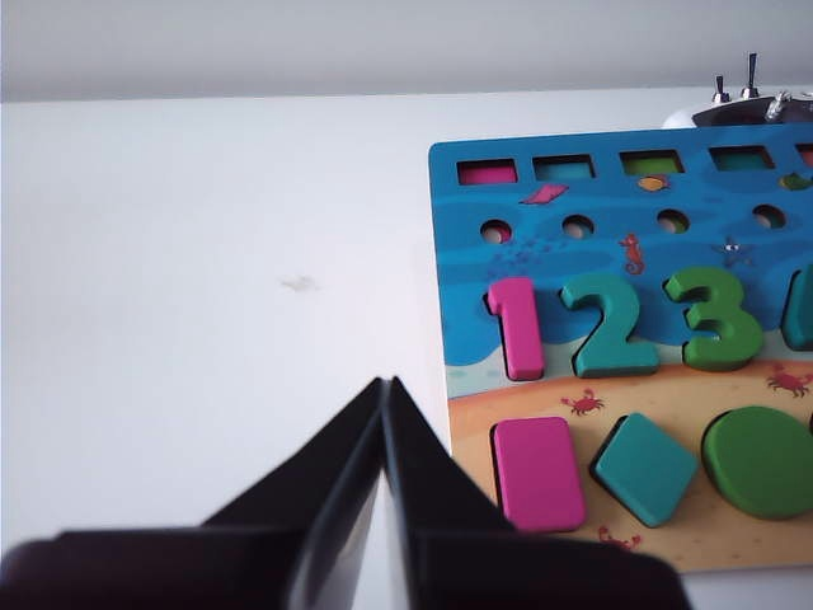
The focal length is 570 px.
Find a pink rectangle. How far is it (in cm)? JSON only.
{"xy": [537, 470], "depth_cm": 16.7}
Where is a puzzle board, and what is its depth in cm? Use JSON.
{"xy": [630, 206], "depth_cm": 23.0}
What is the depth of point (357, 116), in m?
0.411
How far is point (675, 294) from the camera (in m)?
0.203
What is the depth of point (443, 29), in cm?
46.3
